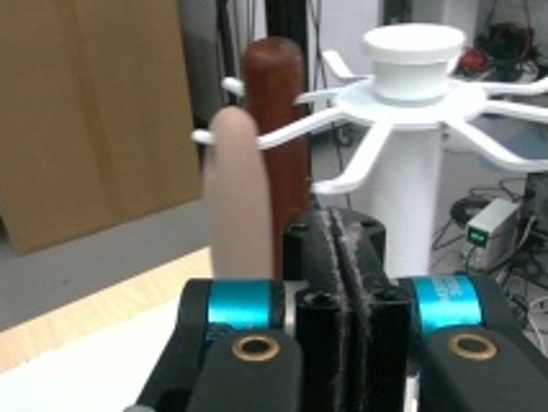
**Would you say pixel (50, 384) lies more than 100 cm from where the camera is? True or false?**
false

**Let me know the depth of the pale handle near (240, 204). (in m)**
0.140

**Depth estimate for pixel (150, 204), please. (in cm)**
217.0

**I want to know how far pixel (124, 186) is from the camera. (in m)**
2.084

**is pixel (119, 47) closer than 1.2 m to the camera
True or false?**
false

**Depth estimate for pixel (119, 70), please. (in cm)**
189.8

